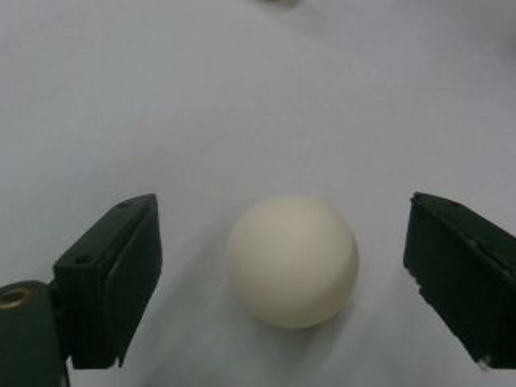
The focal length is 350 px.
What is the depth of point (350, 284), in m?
0.098
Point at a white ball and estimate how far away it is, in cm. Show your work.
Position in the image: (292, 247)
Edges: (292, 195), (292, 328)
Span in pixels = 328 - 195 = 133 px
Actual span ≈ 3.8 cm
Distance = focal length * actual span / span in pixels = 350 * 3.8 / 133 = 10.0 cm
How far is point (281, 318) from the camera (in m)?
0.097
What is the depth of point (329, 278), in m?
0.092
